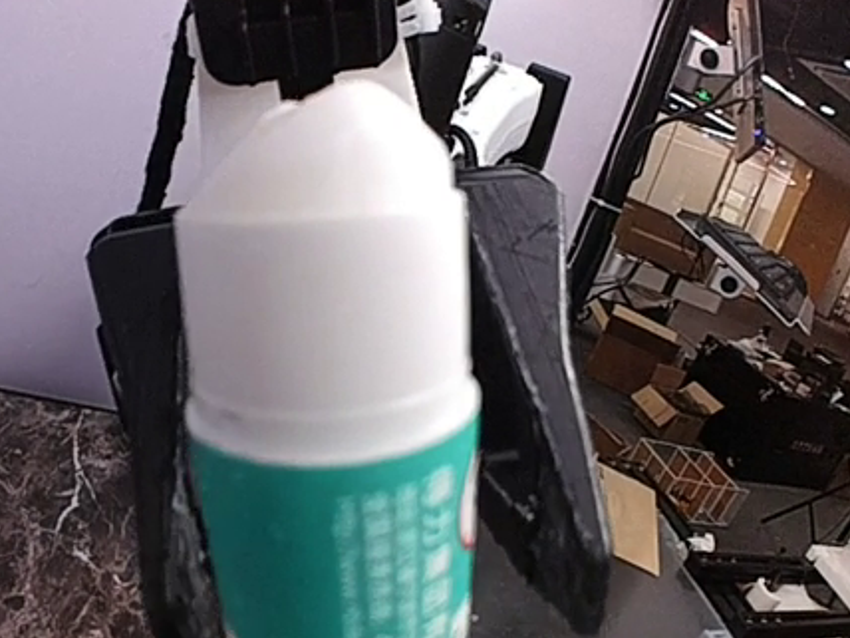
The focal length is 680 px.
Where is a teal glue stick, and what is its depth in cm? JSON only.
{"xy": [332, 410], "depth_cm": 4.0}
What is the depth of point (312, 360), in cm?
3.9
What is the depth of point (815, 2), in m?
3.449
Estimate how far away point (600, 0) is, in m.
0.630
